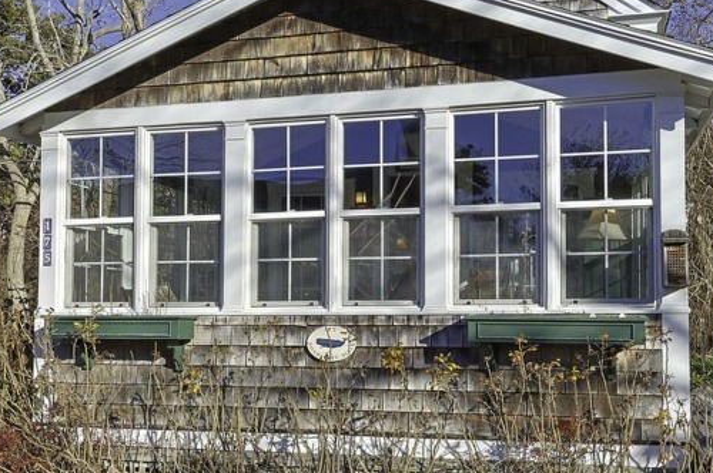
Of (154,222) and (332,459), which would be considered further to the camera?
(154,222)

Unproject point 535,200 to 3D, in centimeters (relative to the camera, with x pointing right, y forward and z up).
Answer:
(139, 655, 28)

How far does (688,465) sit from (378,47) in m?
3.90

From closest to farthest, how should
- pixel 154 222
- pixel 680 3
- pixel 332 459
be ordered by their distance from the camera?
pixel 332 459
pixel 154 222
pixel 680 3

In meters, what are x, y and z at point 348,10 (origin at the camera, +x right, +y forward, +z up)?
(-0.07, 7.04, 1.88)

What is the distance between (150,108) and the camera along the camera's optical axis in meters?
7.42

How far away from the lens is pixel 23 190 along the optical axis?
21.4m

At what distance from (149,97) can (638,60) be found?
13.4 feet

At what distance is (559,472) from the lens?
550 cm

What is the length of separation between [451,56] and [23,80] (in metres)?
20.8

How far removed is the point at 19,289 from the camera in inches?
331

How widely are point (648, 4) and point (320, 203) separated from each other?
5.33 meters

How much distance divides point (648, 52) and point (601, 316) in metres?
1.93

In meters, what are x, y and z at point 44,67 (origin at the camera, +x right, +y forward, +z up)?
(-8.66, 23.50, 4.70)

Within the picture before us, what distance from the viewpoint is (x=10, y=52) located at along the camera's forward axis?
79.8 ft

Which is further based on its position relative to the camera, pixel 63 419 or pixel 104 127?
pixel 104 127

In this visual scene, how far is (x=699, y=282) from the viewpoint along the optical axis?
12481 mm

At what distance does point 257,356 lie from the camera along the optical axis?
22.6 ft

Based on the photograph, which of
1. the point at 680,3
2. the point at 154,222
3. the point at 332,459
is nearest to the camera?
the point at 332,459

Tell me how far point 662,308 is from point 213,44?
426 centimetres

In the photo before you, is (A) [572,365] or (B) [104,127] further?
(B) [104,127]

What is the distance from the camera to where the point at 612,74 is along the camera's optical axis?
20.8 feet

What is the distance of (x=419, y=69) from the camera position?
682 cm
